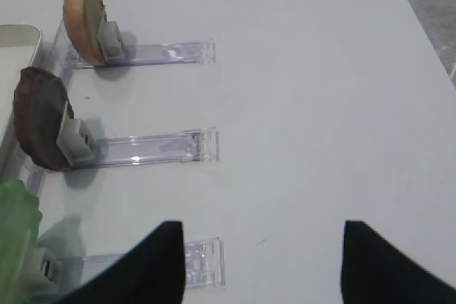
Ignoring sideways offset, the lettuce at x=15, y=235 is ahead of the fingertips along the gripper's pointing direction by 142 mm.
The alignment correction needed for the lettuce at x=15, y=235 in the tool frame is 173 mm to the left and 83 mm down.
